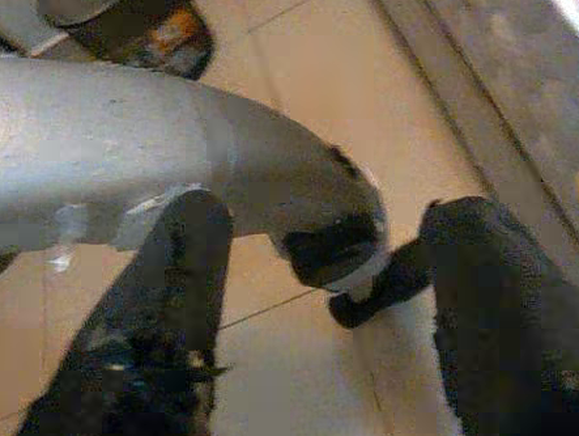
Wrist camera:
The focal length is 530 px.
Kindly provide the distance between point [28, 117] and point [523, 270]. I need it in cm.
20 cm

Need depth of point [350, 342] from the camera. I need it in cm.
76 cm

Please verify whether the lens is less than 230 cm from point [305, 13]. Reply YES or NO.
YES

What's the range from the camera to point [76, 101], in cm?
23 cm

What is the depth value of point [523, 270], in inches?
3 in

